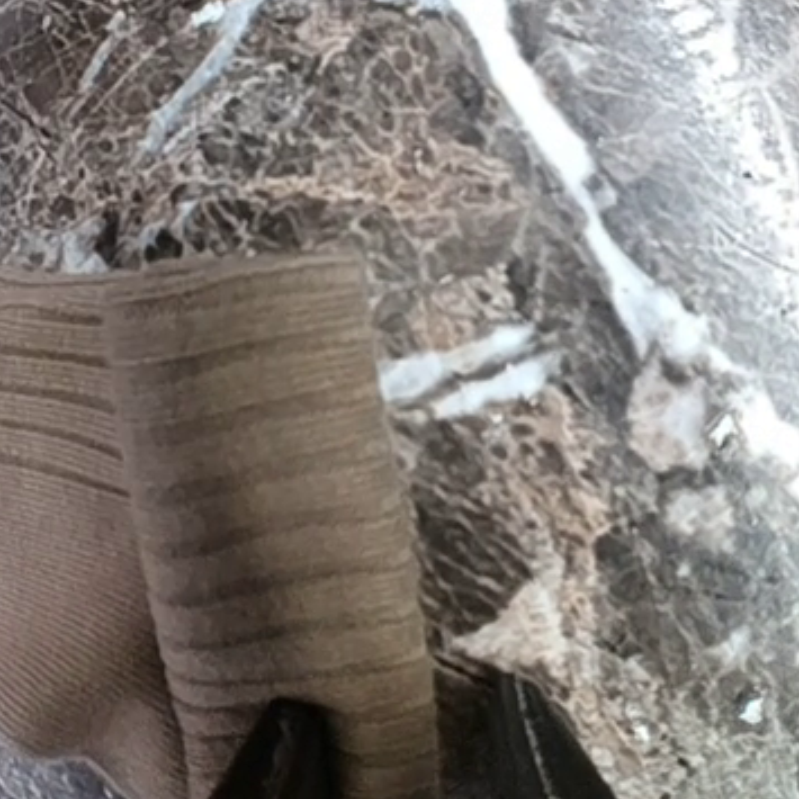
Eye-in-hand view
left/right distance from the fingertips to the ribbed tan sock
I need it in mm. 40 millimeters left
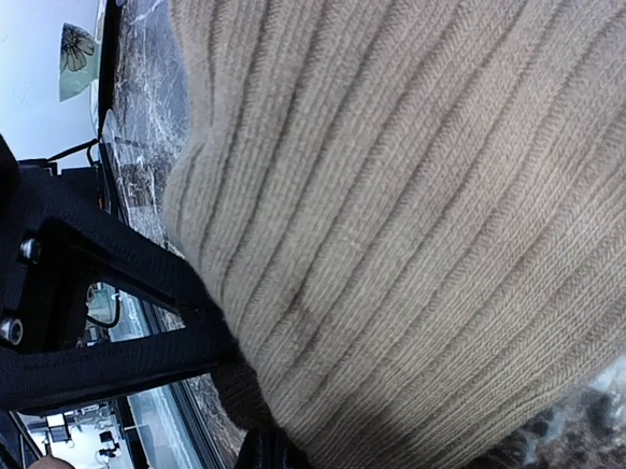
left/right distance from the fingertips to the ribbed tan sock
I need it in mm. 20 millimeters right
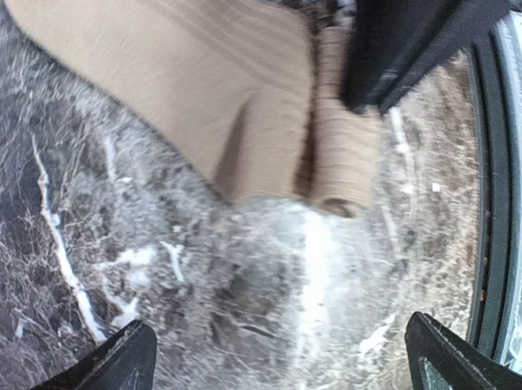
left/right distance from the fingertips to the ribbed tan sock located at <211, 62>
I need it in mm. 30 millimeters left
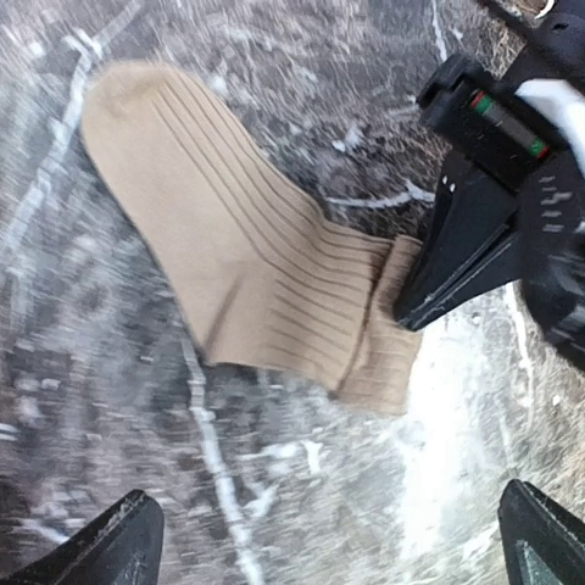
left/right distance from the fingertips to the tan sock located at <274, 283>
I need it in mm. 26 millimeters left
